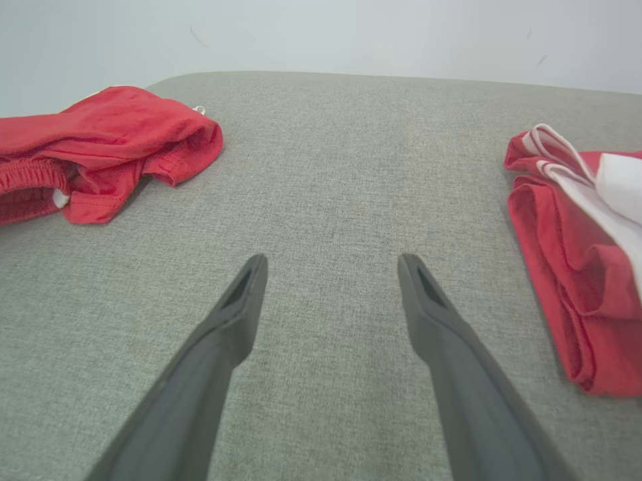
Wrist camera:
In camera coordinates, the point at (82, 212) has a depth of 0.21 meters.
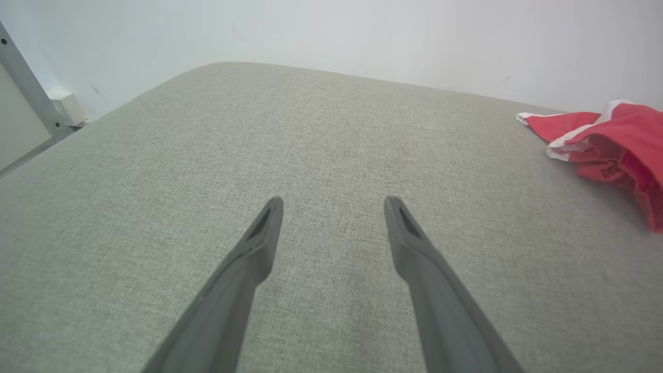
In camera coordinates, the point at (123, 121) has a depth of 0.26 meters.
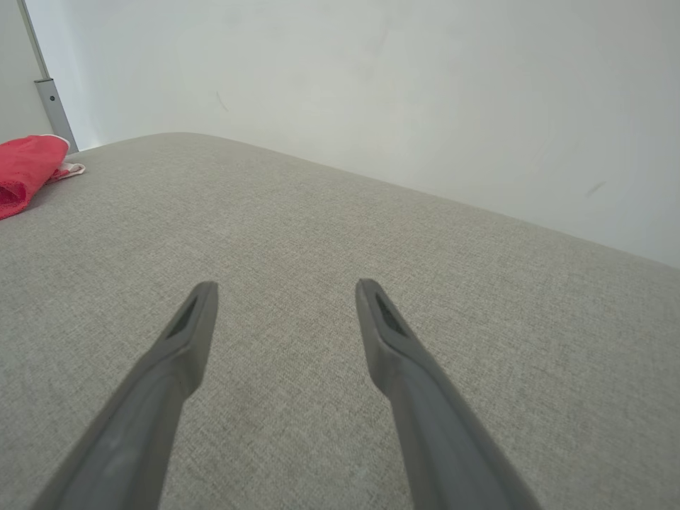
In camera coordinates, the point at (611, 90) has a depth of 0.37 meters.
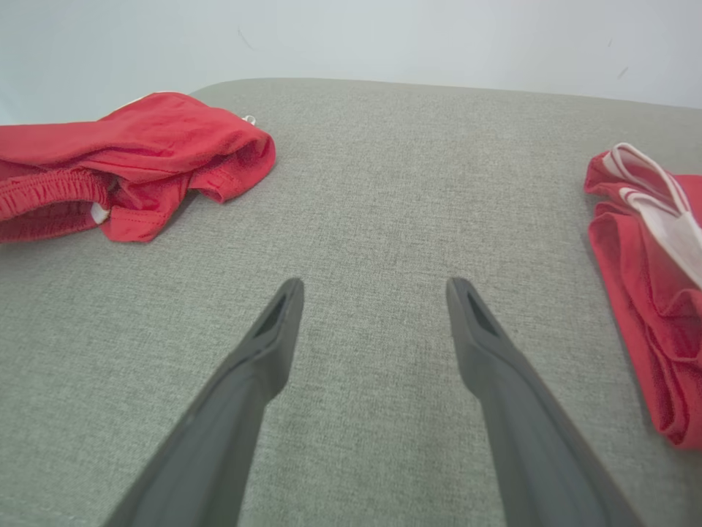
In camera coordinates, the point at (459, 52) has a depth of 0.53 meters.
